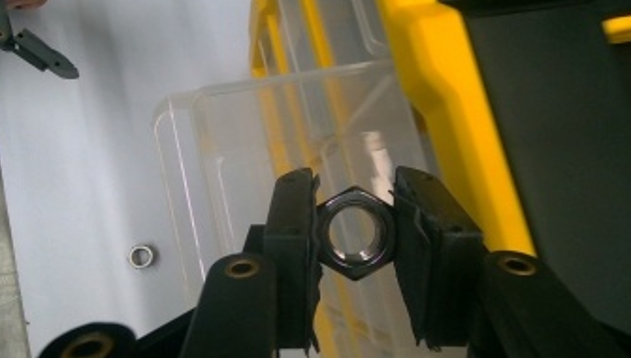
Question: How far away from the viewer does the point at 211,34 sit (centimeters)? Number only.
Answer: 42.9

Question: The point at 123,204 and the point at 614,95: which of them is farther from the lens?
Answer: point at 123,204

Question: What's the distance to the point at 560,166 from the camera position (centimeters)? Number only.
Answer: 11.3

